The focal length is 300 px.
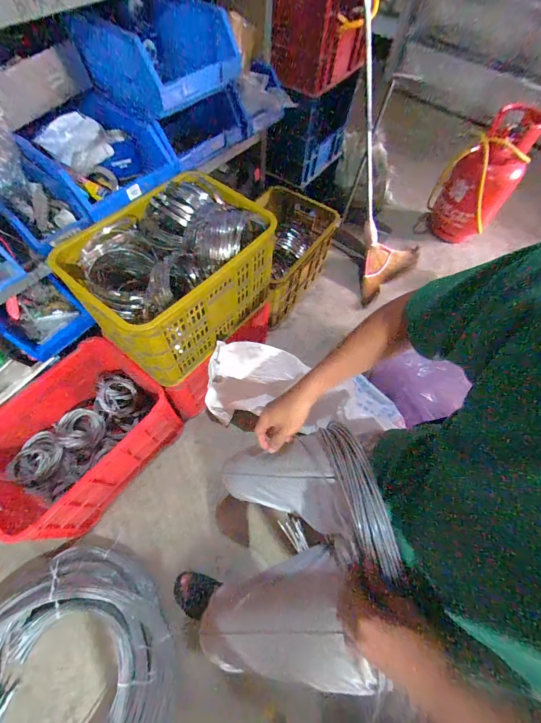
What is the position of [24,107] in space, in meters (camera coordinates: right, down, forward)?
(-0.810, -0.829, 1.004)

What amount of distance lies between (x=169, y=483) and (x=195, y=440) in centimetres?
19.2

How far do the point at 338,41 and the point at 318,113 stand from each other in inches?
14.03

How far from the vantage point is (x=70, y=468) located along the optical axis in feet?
3.411

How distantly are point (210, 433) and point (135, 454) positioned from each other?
1.167 feet

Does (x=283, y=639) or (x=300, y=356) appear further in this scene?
(x=300, y=356)

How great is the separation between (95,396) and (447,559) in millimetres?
1146

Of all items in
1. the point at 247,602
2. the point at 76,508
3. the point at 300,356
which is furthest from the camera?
the point at 300,356

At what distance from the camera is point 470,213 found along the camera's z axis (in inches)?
64.58

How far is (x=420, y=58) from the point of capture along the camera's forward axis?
130.2cm

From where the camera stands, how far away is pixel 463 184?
1.522m

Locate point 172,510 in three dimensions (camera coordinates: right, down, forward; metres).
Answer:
(-0.376, 0.571, 1.136)

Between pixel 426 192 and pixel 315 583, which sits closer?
pixel 315 583

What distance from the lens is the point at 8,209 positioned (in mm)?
748

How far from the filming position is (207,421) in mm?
1292

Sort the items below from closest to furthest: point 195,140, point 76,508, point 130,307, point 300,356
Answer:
1. point 130,307
2. point 76,508
3. point 195,140
4. point 300,356

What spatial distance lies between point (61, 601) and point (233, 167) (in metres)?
1.702

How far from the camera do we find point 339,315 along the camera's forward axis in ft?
5.157

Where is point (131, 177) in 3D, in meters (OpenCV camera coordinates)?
(-0.414, -0.541, 0.909)

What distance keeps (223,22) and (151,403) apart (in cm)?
114.0

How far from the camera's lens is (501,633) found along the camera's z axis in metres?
0.330

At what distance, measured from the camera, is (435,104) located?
5.402 feet

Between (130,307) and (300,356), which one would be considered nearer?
(130,307)
